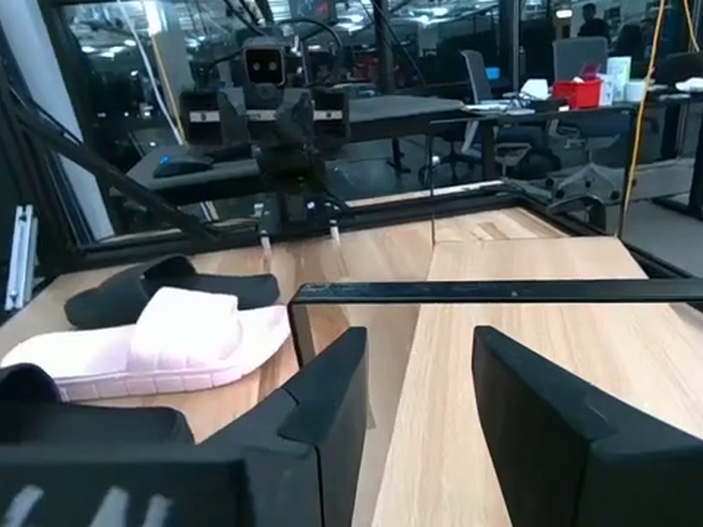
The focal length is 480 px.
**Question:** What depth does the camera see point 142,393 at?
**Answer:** 41.3 centimetres.

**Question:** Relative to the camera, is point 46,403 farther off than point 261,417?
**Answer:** Yes.

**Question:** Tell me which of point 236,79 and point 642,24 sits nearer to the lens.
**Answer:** Point 236,79.

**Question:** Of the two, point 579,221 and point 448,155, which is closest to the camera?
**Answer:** Point 579,221.

